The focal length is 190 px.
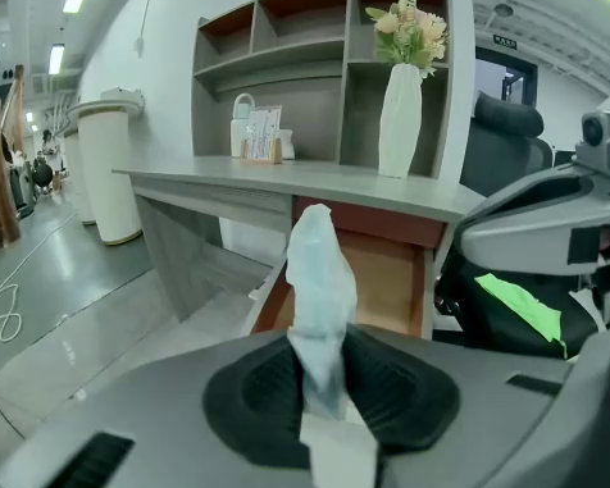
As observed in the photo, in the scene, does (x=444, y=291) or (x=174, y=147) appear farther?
(x=174, y=147)

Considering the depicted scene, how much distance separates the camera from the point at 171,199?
0.414m

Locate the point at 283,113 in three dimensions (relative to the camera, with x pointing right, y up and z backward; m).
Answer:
(-0.083, 0.465, -0.601)

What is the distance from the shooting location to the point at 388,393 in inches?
2.48

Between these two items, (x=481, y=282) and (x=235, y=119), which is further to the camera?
(x=235, y=119)

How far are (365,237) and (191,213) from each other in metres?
0.741

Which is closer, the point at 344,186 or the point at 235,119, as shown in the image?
the point at 344,186

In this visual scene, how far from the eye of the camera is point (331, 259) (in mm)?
89

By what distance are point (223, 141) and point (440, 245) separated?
0.892 m

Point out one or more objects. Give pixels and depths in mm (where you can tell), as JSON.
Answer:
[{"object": "white bin", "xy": [108, 168]}, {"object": "drawer", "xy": [363, 278], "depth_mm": 280}]

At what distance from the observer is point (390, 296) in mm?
253

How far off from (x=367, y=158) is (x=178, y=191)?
1.699 feet

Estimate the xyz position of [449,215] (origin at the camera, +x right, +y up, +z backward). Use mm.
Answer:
(132, 24, -148)

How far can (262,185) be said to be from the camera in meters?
0.225

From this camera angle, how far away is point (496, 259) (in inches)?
3.09

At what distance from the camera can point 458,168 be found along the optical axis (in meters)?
0.438

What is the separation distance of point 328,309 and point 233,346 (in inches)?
1.79

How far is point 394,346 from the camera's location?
7.2 cm
